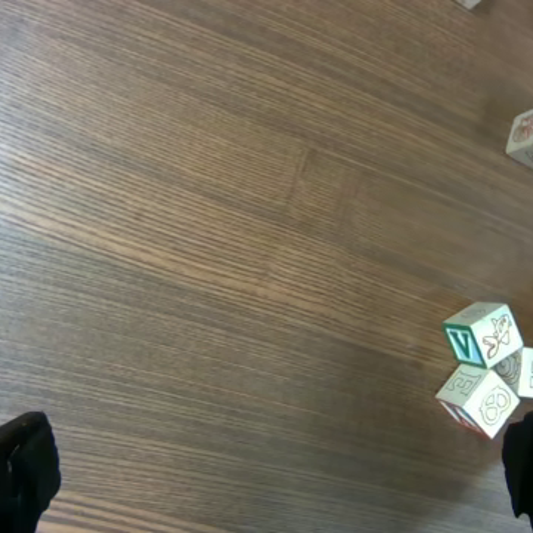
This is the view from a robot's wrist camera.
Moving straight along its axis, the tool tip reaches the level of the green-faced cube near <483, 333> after seventeen centimetres.
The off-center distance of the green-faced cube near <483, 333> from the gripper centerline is twelve centimetres right.
